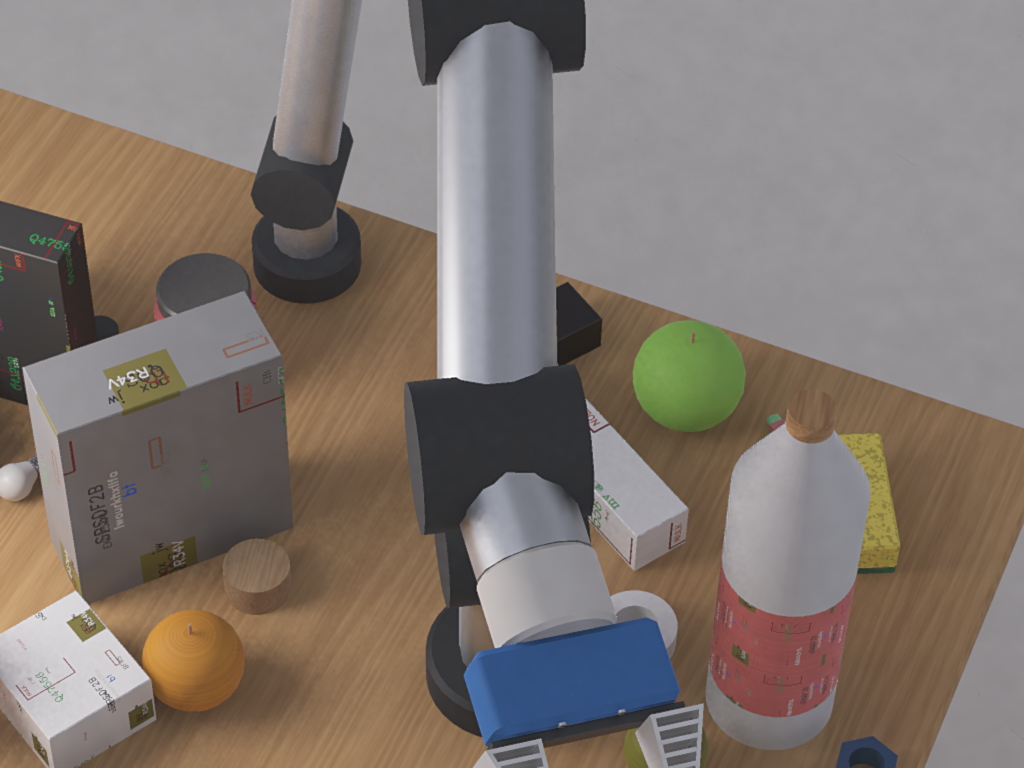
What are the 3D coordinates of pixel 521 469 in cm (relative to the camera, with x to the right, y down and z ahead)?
(0.5, 4.6, 159.1)

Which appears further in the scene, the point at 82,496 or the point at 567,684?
the point at 82,496

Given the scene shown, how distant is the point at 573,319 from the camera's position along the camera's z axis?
7.315 ft

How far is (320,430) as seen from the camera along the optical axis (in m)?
2.199

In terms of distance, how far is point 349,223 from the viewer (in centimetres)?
228.6

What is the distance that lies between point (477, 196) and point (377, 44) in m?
1.996

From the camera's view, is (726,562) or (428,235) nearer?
(726,562)

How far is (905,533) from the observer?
2147 millimetres

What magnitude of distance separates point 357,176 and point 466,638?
153.5 centimetres

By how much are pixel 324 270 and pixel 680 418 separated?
301 mm

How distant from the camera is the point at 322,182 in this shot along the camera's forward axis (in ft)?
7.153

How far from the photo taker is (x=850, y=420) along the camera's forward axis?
7.265 feet

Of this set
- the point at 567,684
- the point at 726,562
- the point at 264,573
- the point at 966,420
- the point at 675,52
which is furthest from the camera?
the point at 675,52

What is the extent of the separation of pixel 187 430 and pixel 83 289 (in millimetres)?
183

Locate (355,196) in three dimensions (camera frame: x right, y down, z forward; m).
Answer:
(-0.181, -0.217, 3.450)

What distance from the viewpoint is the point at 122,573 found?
2.085 m

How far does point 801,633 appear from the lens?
6.305ft
